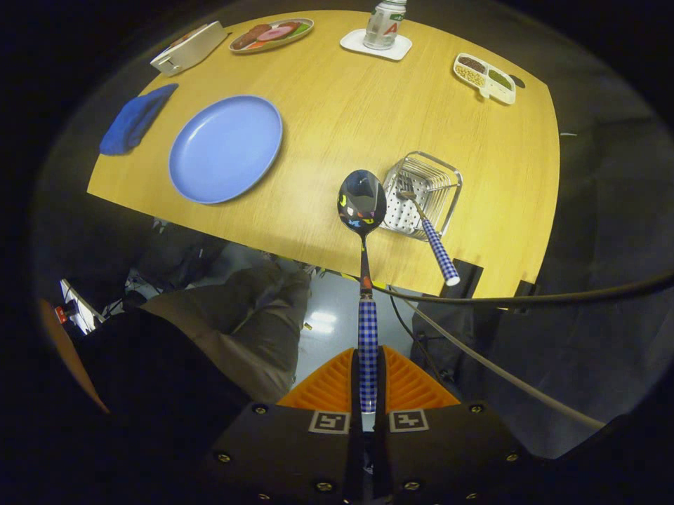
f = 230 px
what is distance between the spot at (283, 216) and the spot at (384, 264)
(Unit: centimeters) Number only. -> 17.8
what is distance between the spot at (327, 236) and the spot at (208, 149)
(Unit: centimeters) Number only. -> 27.5
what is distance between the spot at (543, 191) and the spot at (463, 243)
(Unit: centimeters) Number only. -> 24.6
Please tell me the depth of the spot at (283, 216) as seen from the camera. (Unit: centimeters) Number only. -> 34.0
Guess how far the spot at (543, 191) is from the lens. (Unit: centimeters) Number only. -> 31.4
